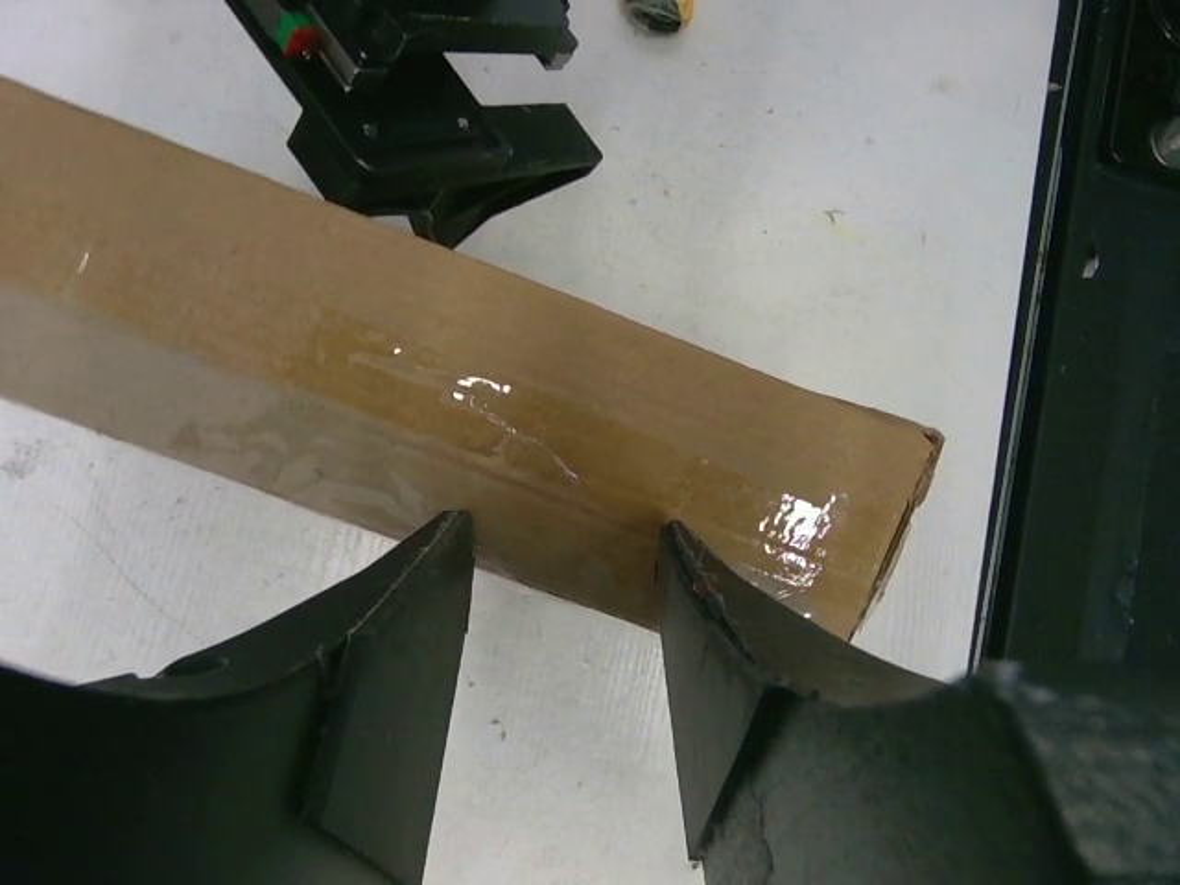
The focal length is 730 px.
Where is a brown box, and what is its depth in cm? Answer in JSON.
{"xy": [461, 351], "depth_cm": 14.5}
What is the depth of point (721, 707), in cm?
7.8
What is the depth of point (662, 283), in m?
0.345
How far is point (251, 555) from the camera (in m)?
0.311
